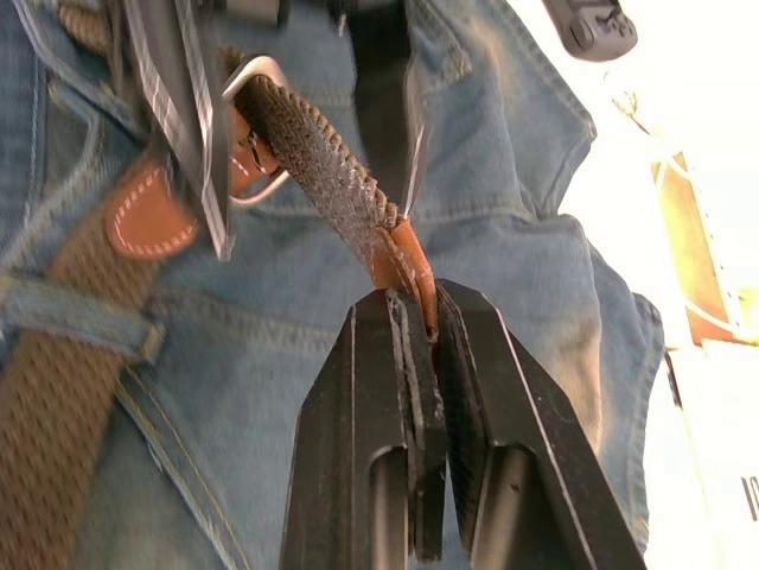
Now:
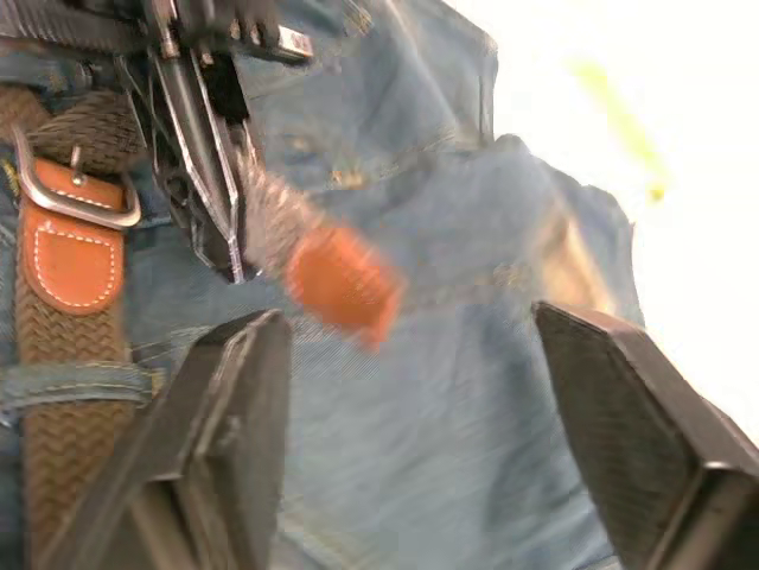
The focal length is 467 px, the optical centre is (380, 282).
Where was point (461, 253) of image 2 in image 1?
hidden
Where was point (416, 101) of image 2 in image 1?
[489, 161]
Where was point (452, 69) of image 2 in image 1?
[539, 140]
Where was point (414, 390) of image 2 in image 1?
hidden
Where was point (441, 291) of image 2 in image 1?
hidden
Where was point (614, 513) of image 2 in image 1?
on the gripper
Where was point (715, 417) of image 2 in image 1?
on the gripper
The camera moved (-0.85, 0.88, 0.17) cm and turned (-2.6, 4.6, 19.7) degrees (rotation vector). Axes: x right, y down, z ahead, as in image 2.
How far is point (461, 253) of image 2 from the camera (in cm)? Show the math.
Same point in image 1: hidden, so can't triangulate
Depth ≈ 25.9 cm
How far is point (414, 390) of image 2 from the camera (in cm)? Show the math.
Same point in image 1: hidden, so can't triangulate
Depth ≈ 21.8 cm
